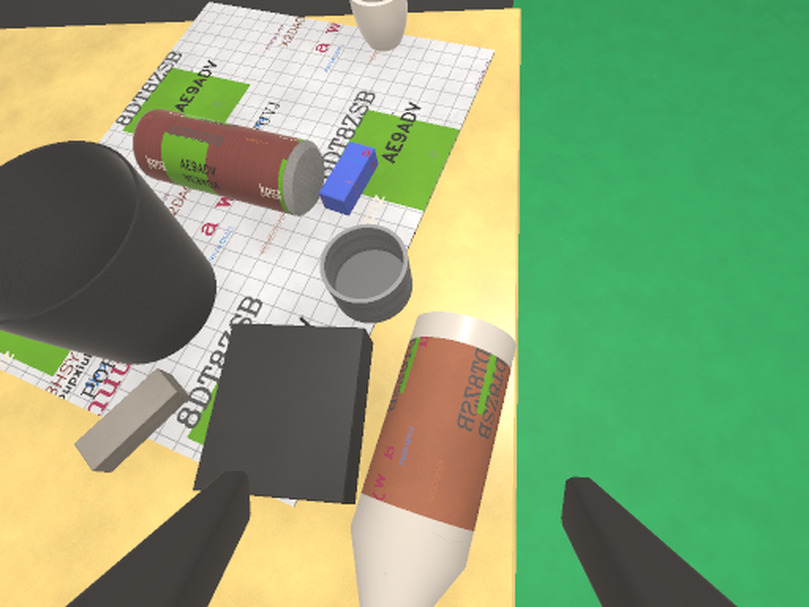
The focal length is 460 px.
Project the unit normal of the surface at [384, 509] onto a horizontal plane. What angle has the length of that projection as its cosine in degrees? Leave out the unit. 65
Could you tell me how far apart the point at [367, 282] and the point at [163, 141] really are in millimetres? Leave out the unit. 177
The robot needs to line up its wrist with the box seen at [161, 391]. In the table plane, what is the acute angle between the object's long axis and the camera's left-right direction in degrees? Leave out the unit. 47
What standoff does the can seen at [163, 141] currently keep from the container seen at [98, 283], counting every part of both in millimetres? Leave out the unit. 34
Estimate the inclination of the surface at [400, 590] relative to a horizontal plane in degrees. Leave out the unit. 29
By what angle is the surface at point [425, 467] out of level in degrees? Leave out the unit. 2
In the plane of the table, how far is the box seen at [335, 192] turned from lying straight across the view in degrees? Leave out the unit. 66
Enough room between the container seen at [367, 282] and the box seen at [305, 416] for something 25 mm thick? No
